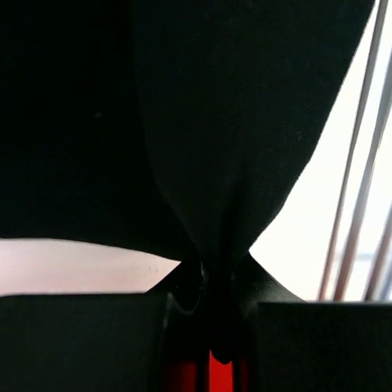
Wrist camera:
Between the black cloth located at (227, 122) and point (368, 234), the more distant from the lens is point (368, 234).
Taking point (110, 79) as the reference, point (318, 266) is farther away by 0.076 m.
Point (156, 38) lies at roughly 0.150 m from the camera.
